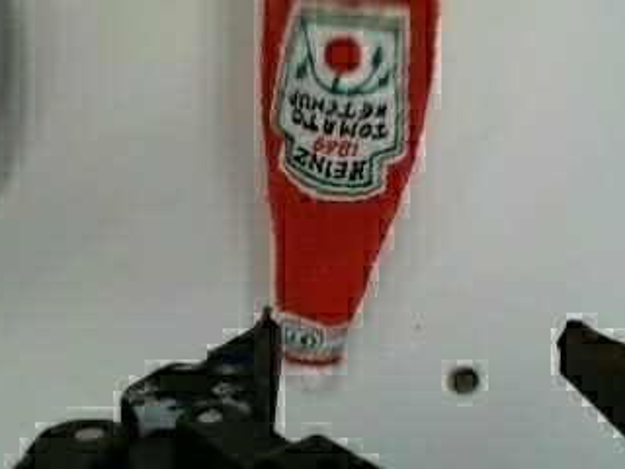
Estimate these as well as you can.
Input: Please tell me the depth of the spot at (49, 339) as seen from the camera. (in m) Just the number.
Output: 0.266
Input: Please tell me the depth of the spot at (571, 133) as seen from the camera. (in m) Just the number.
Output: 0.260
Input: Please tell me the depth of the spot at (461, 311) as seen from the camera. (in m) Just the number.
Output: 0.259
Input: Please tell me the depth of the spot at (604, 186) as seen from the camera. (in m) Just the number.
Output: 0.257
Input: Please tell me the depth of the spot at (49, 358) as seen from the camera. (in m) Just the number.
Output: 0.266
Input: Please tell me the depth of the spot at (471, 313) as seen from the camera. (in m) Just the number.
Output: 0.259
Input: From this vantage point, how far off is the spot at (493, 417)? (in m) Just the number.
Output: 0.253
